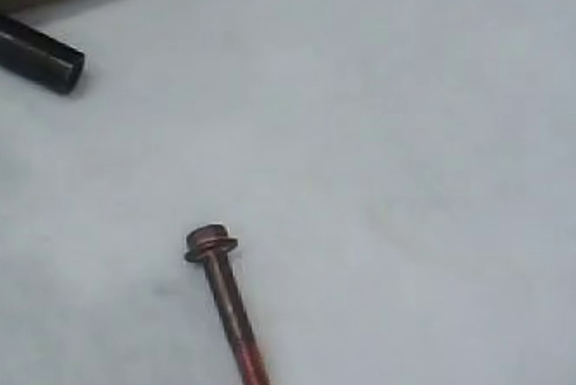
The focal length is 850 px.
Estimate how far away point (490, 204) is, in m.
0.39
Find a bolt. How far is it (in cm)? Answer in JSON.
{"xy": [231, 320], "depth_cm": 31.1}
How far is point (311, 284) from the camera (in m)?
0.34
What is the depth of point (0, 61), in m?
0.32
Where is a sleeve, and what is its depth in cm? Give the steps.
Position in the image: (31, 52)
Edge pixels: (19, 74), (40, 33)
Span in the image = √((40 − 19)² + (74 − 33)²) = 46 px
True span ≈ 1.7 cm
Distance from the camera = focal length × true span / span in the image = 850 × 1.7 / 46 = 31.4 cm
